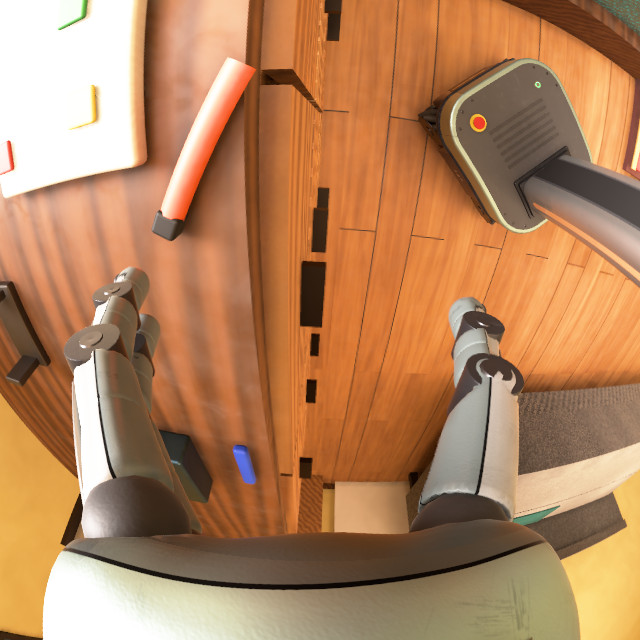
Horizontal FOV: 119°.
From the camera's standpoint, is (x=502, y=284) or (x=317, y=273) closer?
(x=317, y=273)

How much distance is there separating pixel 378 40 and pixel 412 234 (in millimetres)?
689

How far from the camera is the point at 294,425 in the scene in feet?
1.51

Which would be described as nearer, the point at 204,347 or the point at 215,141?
the point at 215,141

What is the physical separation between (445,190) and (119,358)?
1097 millimetres

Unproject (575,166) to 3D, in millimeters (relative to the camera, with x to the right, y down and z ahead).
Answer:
(653, -392, 522)

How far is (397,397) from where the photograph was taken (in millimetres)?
1565

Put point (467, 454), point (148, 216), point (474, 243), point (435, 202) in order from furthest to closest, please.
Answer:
1. point (474, 243)
2. point (435, 202)
3. point (148, 216)
4. point (467, 454)

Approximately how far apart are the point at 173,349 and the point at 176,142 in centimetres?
17.6

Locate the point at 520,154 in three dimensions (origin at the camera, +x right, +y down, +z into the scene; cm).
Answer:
(54.1, -44.7, 62.2)

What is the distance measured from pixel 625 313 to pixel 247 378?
81.75 inches

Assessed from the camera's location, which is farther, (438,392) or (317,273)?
(438,392)

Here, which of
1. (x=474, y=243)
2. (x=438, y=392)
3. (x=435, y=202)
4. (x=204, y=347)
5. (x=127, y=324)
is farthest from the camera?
(x=438, y=392)

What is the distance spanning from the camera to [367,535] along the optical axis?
0.117 ft

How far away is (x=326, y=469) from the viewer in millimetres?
2087

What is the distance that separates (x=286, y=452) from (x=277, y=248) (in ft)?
1.03

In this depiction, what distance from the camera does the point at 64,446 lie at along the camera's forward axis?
0.45 meters

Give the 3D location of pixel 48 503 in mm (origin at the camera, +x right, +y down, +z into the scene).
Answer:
(-1358, 918, 905)

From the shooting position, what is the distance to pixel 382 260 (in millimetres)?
1111

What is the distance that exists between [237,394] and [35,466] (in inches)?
60.17

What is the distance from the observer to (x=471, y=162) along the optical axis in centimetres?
65.8

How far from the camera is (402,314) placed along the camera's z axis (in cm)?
125.1

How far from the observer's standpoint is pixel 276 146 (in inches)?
7.54
